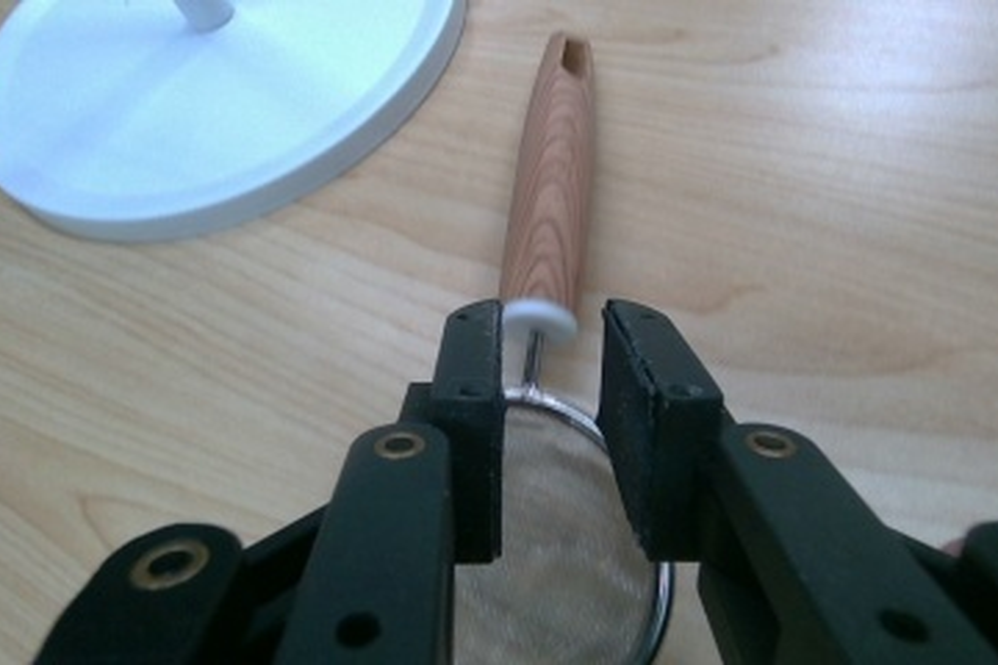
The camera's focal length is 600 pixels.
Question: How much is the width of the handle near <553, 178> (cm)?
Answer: I'd put it at 2.1cm.

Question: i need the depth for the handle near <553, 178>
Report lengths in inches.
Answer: 6.8in, roughly.

